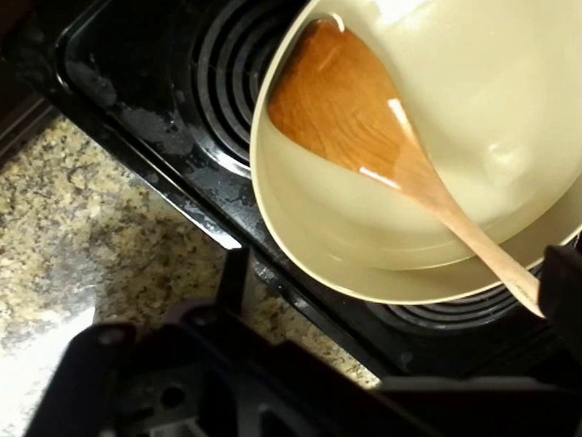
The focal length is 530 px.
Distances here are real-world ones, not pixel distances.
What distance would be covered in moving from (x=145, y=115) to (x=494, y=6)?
25.6 cm

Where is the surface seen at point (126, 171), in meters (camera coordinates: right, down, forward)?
(-0.144, -0.041, 0.467)

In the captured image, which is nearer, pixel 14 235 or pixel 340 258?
pixel 340 258

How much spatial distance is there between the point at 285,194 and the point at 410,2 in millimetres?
159

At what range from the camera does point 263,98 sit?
0.319 metres

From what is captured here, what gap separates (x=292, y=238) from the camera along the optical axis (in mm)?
401

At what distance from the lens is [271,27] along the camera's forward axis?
0.354m

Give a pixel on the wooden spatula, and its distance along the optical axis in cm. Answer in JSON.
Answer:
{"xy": [342, 114], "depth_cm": 35.8}

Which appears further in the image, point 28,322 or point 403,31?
point 28,322

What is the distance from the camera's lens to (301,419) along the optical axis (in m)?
0.082

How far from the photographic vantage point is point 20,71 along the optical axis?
351 millimetres

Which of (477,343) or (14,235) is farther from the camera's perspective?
(477,343)

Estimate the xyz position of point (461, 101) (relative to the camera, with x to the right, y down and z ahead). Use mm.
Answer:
(129, -88, 400)

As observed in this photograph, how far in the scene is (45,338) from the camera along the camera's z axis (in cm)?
56.3

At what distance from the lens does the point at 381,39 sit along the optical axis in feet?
1.181

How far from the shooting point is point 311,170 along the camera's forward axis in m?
0.406

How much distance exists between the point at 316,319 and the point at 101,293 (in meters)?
0.218

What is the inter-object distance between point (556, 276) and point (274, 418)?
3.84 inches
